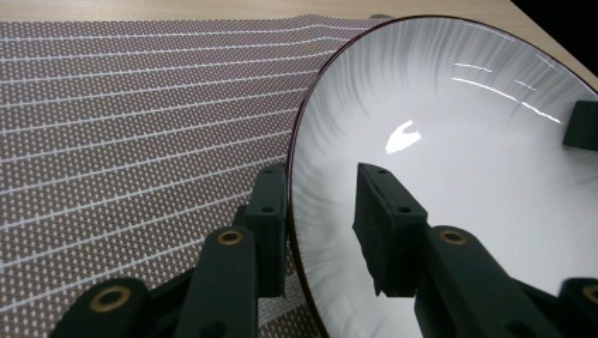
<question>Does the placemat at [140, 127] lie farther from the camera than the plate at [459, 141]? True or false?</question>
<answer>False</answer>
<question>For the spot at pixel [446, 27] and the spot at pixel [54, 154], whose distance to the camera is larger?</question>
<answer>The spot at pixel [446, 27]</answer>
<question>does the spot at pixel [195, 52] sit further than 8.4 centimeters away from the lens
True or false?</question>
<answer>True</answer>
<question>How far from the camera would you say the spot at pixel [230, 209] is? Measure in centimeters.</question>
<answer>~12.9 centimeters</answer>
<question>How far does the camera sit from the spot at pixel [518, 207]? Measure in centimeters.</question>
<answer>~16.8 centimeters</answer>
